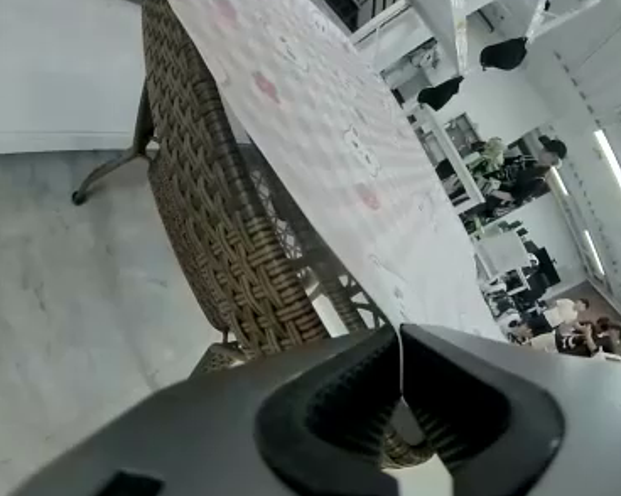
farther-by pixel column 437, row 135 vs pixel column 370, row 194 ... 0.97 m
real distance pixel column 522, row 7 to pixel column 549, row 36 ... 2.79 m
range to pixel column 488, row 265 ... 2.11 m
